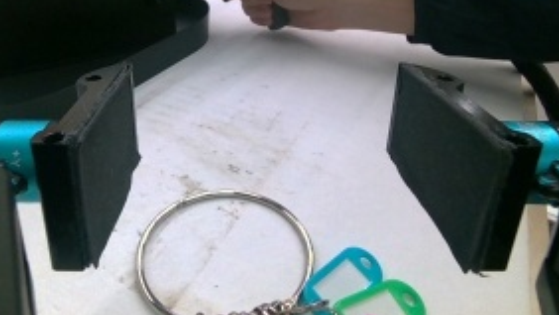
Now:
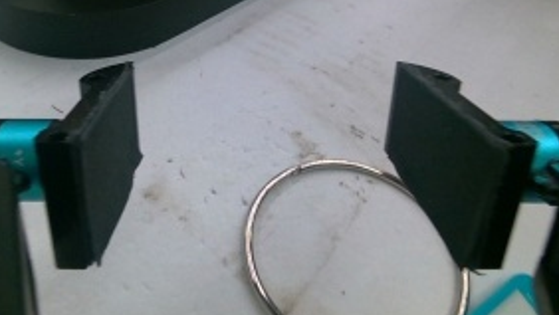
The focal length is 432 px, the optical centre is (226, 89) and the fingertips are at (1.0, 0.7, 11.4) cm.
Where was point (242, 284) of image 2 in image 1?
[135, 293]
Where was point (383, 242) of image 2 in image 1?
[250, 245]
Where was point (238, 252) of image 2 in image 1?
[133, 270]
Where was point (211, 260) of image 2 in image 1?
[109, 280]
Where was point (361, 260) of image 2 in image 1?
[232, 261]
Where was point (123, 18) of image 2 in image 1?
[36, 105]
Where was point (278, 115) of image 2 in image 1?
[170, 165]
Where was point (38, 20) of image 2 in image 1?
out of view
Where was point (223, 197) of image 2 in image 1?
[121, 232]
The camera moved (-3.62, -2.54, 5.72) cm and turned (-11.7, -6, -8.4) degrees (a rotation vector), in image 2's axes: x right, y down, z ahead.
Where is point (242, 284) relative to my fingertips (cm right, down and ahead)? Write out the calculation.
Same point in image 1: (135, 293)
Lens distortion: small
Corrected for the turn = (135, 293) rotated by (11.7, 6, 8.4) degrees = (166, 180)
Shift in y = 180 - 284 = -104 px
Pixels from centre = 180 - 89 = 91 px
Depth = (focal length * move down - pixels from centre * move ahead) / shift = (432 * (-2.54) - 91 * 5.72) / (-104) = (-1097.28 - 520.52) / (-104) = -1617.8 / (-104) = 15.6 cm
Right of the camera = (x - centre x) * depth / focal length = (242 - 226) * 15.6 / 432 = 0.6 cm
Down from the camera = (y - centre y) * depth / focal length = (284 - 89) * 15.6 / 432 = 7.0 cm
From the fingertips = (right, down, depth) - fingertips = (0.6, 7.0, 15.6) - (1.0, 0.7, 11.4) = (-0.4, 6.3, 4.2) cm
Would closing now pinch that exact spot? no
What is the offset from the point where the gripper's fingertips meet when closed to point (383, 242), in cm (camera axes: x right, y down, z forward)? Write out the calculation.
Same point in image 1: (250, 245)
Lens distortion: small
Corrected for the turn = (250, 245) rotated by (11.7, 6, 8.4) degrees = (277, 157)
Shift in x = 277 - 383 = -106 px
Pixels from centre = 277 - 226 = 51 px
Depth = (focal length * move right - pixels from centre * move ahead) / shift = (432 * (-3.62) - 51 * 5.72) / (-106) = (-1563.84 - 291.72) / (-106) = -1855.56 / (-106) = 17.5 cm
Right of the camera = (x - centre x) * depth / focal length = (383 - 226) * 17.5 / 432 = 6.4 cm
Down from the camera = (y - centre y) * depth / focal length = (242 - 89) * 17.5 / 432 = 6.2 cm
From the fingertips = (right, down, depth) - fingertips = (6.4, 6.2, 17.5) - (1.0, 0.7, 11.4) = (5.4, 5.5, 6.1) cm
Would closing now pinch that exact spot? no
